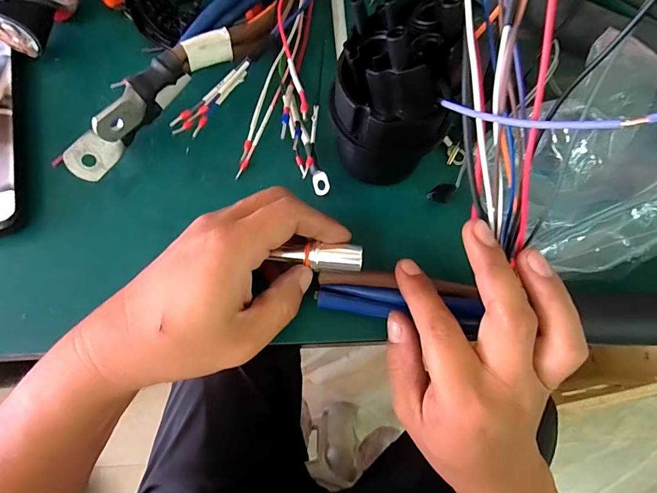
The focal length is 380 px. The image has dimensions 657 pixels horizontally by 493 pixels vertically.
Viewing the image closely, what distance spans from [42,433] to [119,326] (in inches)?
2.46

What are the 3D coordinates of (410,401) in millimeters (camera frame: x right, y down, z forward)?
(46, 86, 215)

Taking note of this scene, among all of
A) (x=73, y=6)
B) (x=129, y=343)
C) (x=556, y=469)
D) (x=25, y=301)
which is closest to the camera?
(x=129, y=343)

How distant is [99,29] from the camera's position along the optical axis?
312 millimetres

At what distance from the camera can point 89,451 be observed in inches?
8.27

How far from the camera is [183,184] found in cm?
27.6

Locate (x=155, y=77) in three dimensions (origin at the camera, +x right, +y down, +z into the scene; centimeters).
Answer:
(-11.2, -10.9, 24.6)

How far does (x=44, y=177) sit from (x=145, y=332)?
0.166m

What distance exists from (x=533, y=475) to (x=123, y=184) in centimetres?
31.6

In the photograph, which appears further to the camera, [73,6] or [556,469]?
[556,469]

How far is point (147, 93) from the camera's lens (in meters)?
0.246

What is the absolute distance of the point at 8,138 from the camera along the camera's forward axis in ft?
0.863

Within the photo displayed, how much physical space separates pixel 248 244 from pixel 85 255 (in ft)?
0.462

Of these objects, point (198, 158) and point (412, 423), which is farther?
point (198, 158)

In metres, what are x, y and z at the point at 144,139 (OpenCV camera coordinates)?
(-0.134, -0.078, 0.278)

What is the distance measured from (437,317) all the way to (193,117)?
18.8cm

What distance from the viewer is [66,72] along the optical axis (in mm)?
299

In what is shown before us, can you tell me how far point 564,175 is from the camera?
0.252 m

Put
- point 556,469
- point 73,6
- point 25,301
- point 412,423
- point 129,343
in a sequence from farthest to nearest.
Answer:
point 556,469
point 73,6
point 25,301
point 412,423
point 129,343

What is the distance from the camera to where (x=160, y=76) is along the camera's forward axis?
248 millimetres

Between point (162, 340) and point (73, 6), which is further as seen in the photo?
point (73, 6)

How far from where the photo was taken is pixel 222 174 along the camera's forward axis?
275mm

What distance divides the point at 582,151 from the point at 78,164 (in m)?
0.325
